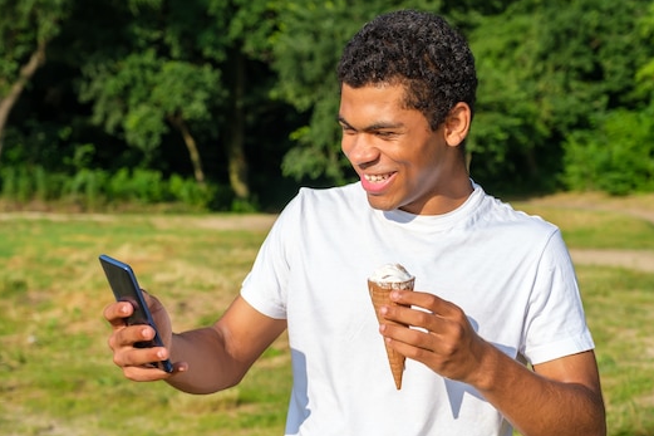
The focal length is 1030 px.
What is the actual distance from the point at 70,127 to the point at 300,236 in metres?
30.6

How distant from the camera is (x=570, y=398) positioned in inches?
81.6

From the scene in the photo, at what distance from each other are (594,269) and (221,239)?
679 centimetres

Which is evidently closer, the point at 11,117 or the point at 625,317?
the point at 625,317

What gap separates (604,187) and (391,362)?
28.5 metres

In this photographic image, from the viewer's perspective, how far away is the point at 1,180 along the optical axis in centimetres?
2716

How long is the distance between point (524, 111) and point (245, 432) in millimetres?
25227

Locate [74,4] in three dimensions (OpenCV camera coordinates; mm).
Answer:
(-6632, -5609, 27087)

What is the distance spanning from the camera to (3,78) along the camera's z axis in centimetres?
2748

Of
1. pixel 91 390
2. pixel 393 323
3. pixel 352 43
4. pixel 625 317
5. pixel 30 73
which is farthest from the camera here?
pixel 30 73

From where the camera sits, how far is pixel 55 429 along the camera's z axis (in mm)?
7058

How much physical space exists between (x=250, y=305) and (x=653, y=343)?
741 centimetres

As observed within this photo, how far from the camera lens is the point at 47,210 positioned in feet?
85.3

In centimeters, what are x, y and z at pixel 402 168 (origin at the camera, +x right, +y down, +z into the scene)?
(17, -11, 226)

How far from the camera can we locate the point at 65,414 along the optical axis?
291 inches

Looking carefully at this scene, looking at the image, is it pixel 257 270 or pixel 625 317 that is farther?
pixel 625 317

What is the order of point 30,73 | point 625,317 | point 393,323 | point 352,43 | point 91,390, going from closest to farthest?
point 393,323, point 352,43, point 91,390, point 625,317, point 30,73

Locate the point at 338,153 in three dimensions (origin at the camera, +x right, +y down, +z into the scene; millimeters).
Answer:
(344, -1952, 31414)

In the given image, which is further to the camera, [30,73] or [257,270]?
[30,73]

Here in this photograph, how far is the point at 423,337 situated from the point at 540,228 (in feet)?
1.81

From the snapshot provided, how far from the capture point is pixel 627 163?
28693 millimetres

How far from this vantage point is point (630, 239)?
19.5 meters

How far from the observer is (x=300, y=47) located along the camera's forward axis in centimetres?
2897
